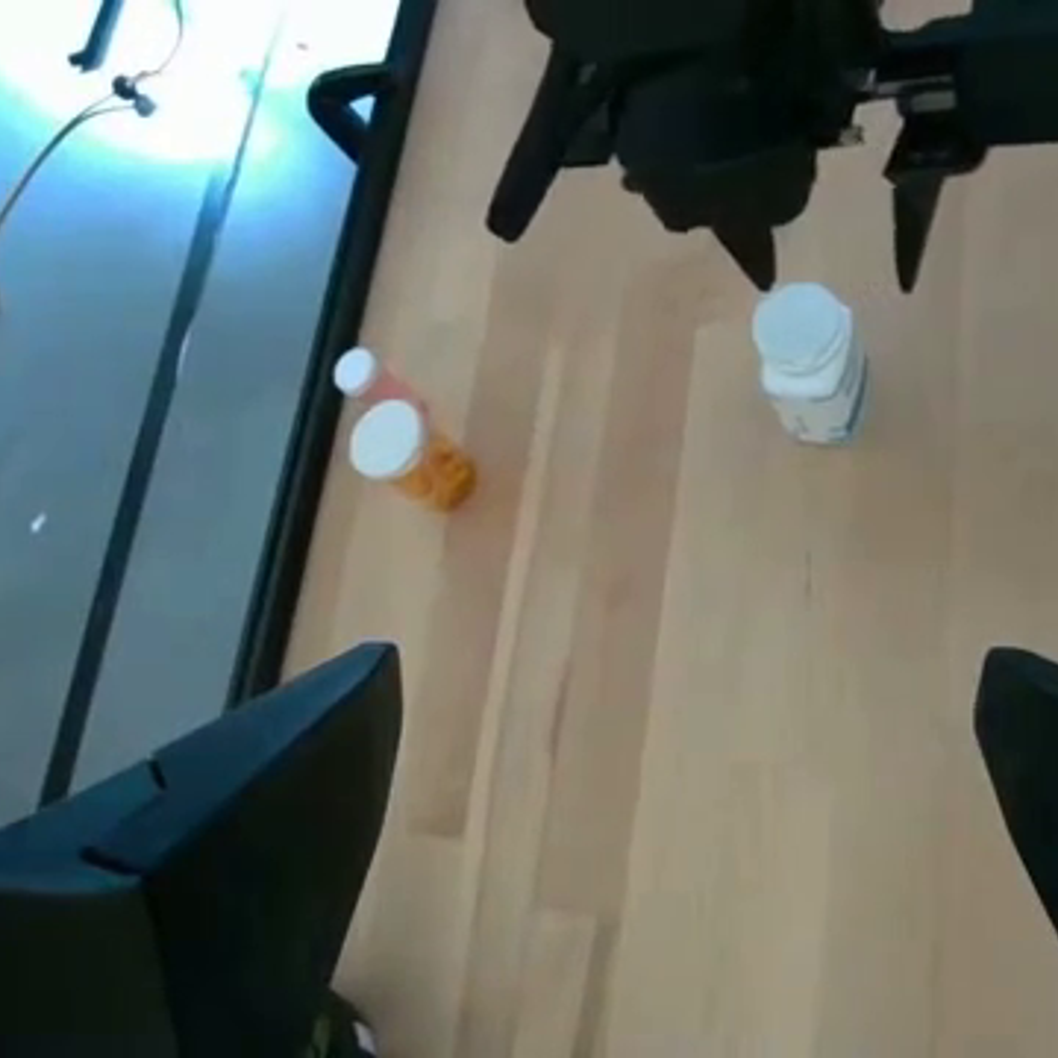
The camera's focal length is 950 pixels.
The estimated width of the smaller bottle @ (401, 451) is 1.6 inches.
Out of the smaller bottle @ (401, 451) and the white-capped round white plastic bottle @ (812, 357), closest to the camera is the white-capped round white plastic bottle.
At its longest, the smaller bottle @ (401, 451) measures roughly 3.0 inches.
